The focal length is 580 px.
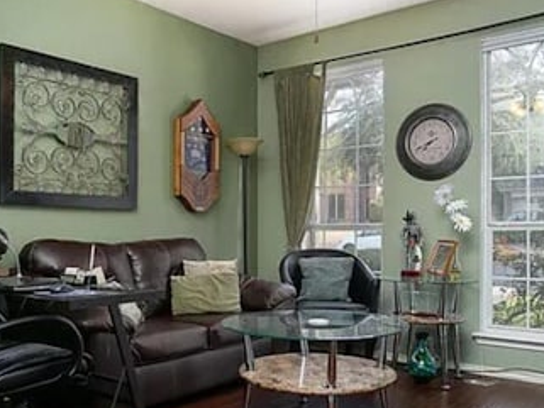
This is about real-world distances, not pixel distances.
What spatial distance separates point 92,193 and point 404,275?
2400 mm

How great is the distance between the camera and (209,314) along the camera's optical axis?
3977mm

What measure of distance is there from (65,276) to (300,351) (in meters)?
1.62

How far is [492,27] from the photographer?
4.50 metres

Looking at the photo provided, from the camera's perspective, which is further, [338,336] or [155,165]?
[155,165]

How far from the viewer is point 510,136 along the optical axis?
4504mm

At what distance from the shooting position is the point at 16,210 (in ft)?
12.1

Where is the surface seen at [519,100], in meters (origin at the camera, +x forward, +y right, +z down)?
(4.49, 1.80, -0.75)

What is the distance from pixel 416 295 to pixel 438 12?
2.23 m

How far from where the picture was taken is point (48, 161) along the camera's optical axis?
387 cm

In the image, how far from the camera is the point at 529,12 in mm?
4346

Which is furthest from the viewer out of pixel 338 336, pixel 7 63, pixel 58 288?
pixel 7 63

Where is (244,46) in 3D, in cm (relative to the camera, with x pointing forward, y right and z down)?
(568, -27, -152)

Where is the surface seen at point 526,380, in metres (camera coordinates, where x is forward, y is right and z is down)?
(4.24, 1.79, 1.25)

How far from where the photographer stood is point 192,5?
15.6 feet

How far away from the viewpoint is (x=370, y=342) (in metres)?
4.34

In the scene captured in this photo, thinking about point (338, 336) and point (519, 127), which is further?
point (519, 127)

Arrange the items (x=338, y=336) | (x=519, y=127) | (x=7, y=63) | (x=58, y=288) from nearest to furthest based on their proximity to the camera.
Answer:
(x=58, y=288)
(x=338, y=336)
(x=7, y=63)
(x=519, y=127)

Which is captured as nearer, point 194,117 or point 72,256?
point 72,256

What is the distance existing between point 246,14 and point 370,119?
4.56 ft

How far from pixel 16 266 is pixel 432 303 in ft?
10.2

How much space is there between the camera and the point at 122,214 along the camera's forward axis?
4426 millimetres

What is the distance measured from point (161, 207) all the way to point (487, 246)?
8.39ft
